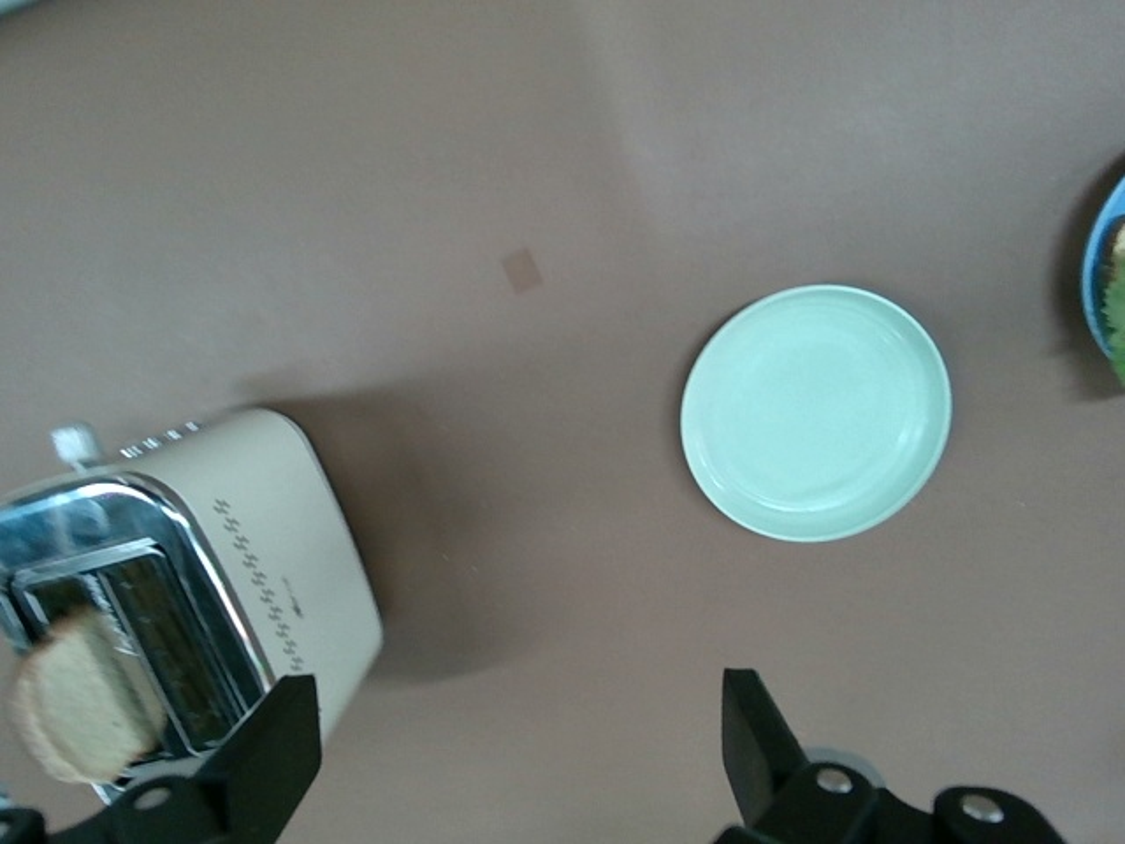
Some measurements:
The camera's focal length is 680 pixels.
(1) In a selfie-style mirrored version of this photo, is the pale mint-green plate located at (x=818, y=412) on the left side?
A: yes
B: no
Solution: A
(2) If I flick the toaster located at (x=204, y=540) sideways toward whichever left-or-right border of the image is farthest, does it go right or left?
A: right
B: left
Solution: A
